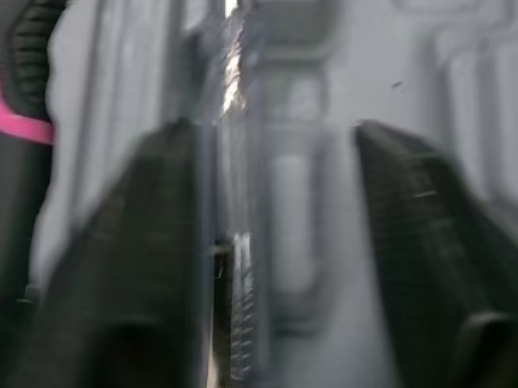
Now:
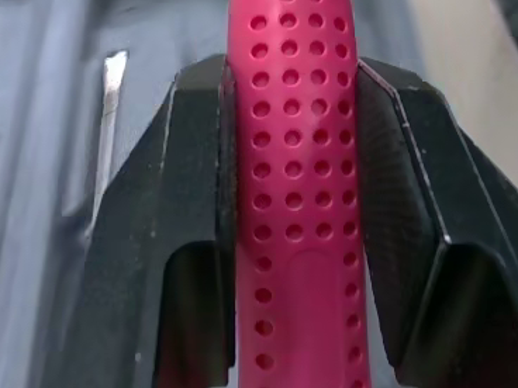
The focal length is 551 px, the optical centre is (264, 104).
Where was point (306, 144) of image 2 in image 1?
moved
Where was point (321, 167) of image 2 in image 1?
moved
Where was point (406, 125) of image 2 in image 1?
on the gripper
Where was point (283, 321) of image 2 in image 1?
moved
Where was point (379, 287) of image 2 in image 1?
on the gripper
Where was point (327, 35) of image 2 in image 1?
moved
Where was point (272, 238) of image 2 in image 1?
moved
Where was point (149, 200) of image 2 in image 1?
on the gripper
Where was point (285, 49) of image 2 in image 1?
out of view
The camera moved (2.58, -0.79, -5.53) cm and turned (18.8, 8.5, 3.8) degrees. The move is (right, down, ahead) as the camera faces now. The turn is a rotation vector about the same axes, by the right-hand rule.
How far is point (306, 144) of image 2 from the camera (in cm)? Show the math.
In image 1: it moved, so can't triangulate
Depth by eye: about 8.2 cm
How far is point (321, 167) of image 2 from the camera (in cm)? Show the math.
In image 1: it moved, so can't triangulate
Depth by eye: about 8.3 cm
